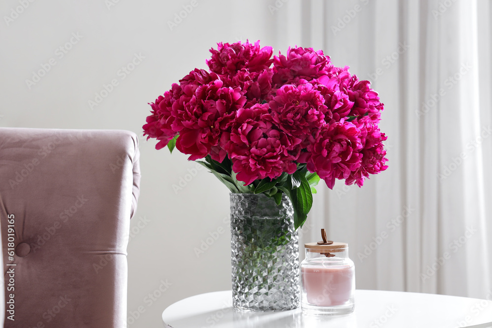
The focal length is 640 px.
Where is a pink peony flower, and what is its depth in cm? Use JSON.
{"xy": [259, 146], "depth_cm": 103.8}
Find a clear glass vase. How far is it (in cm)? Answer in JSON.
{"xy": [263, 253], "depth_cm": 114.5}
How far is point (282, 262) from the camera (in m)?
1.156
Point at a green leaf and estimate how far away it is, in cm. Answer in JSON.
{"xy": [296, 211], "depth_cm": 109.5}
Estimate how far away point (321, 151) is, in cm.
104.4
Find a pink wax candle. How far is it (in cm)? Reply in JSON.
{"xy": [327, 279], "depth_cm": 111.8}
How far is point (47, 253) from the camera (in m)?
1.203
